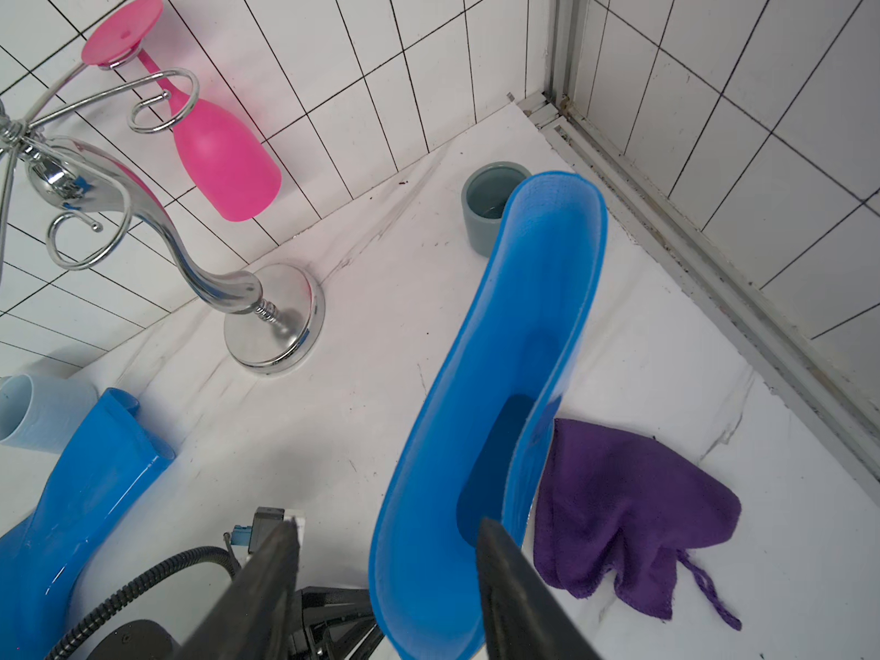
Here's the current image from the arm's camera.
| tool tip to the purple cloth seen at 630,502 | 0.277 metres |
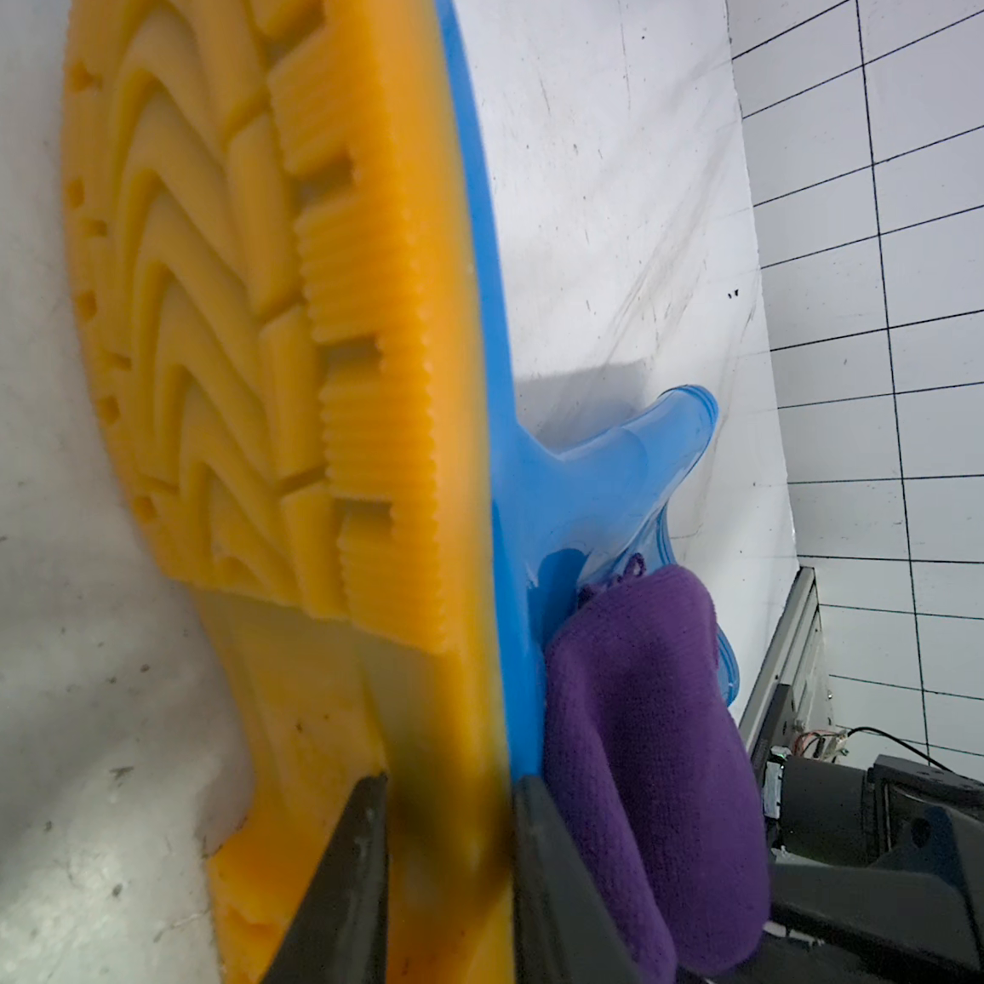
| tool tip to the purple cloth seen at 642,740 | 0.061 metres |
